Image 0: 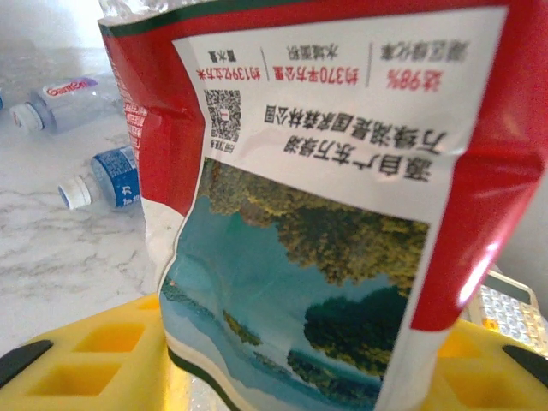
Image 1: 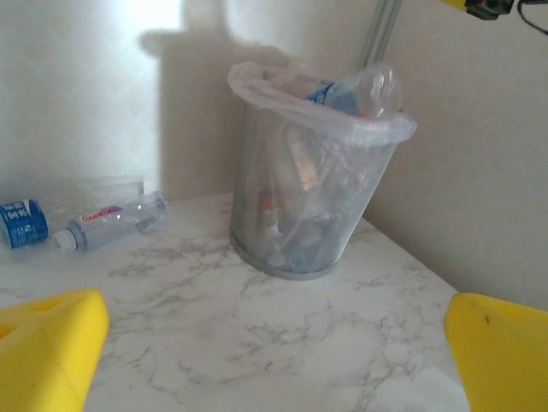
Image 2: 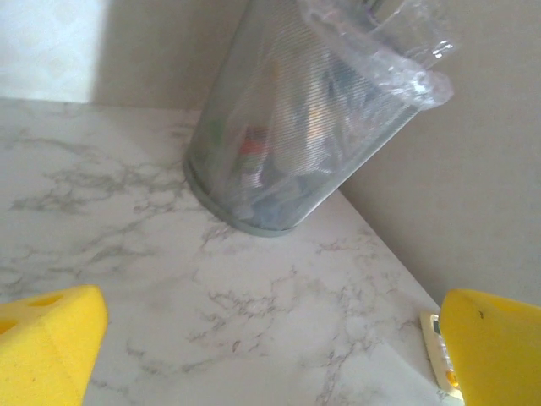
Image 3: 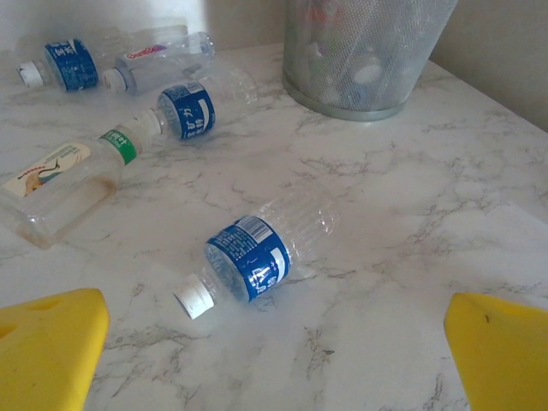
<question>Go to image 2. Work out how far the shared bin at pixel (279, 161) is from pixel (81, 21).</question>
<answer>about 0.284 m</answer>
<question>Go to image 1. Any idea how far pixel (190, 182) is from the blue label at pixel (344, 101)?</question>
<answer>about 0.388 m</answer>
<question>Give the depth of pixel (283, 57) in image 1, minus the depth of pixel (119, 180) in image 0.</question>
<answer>0.293 m</answer>
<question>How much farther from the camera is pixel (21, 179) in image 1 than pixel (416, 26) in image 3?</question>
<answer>0.094 m</answer>
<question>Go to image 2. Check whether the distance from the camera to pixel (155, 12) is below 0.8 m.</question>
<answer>yes</answer>
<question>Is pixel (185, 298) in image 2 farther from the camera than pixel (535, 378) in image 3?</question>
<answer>yes</answer>
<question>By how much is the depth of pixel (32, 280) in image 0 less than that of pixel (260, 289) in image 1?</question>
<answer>0.210 m</answer>
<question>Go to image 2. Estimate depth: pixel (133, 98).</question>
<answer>about 0.514 m</answer>
